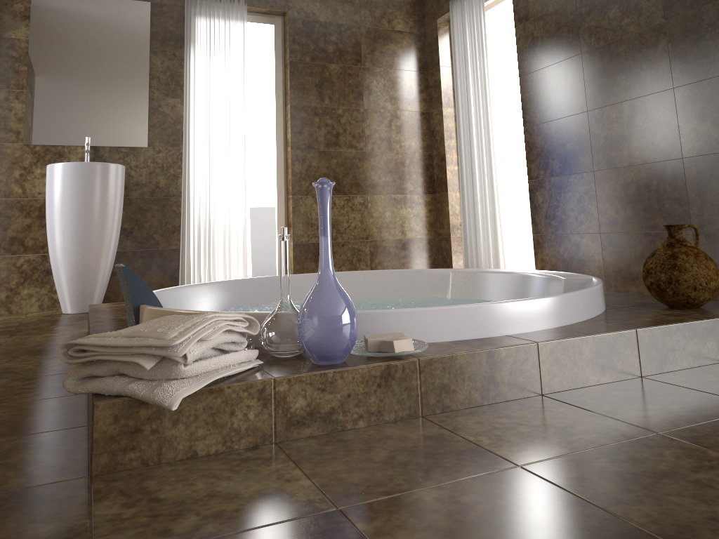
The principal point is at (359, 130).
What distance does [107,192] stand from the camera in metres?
3.74

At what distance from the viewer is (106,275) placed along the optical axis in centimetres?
374

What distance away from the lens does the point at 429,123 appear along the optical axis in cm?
525

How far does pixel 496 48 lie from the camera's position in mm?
5165

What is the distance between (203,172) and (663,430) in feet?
11.8

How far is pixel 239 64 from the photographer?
464cm

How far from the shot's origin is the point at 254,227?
7.07 metres

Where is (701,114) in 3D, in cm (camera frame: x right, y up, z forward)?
(165, 8, 292)

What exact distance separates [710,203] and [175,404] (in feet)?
8.79

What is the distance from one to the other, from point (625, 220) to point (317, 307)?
8.30 ft

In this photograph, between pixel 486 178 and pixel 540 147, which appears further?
pixel 486 178

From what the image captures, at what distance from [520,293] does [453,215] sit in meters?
2.25

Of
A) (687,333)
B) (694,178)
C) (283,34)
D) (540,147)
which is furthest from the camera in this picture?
(283,34)

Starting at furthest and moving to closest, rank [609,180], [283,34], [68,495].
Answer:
[283,34] → [609,180] → [68,495]

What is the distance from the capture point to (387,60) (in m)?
5.18

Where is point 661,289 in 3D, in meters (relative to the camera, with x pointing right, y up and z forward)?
(0.97, -0.52, 1.96)

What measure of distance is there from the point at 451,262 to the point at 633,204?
6.20ft

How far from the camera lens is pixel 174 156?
171 inches

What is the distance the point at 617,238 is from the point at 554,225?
1.65ft

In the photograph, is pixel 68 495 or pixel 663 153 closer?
pixel 68 495

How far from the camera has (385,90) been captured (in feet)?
16.8

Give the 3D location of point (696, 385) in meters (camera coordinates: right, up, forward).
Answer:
(0.83, -0.63, 1.50)

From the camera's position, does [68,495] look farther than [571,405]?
No
